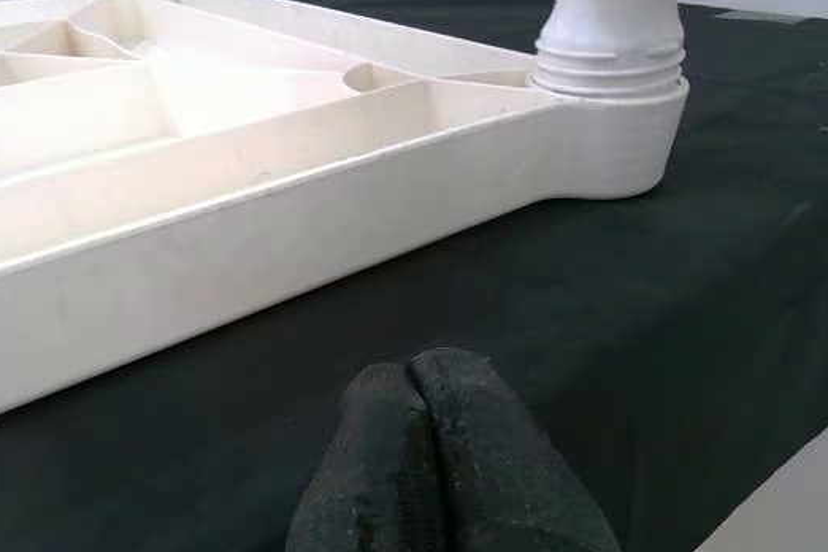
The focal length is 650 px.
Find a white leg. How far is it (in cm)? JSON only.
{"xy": [611, 43], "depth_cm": 20.3}
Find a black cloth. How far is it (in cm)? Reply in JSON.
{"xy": [84, 543], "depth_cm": 11.4}
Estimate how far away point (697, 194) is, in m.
0.22
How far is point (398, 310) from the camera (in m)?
0.16
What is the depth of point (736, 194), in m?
0.22
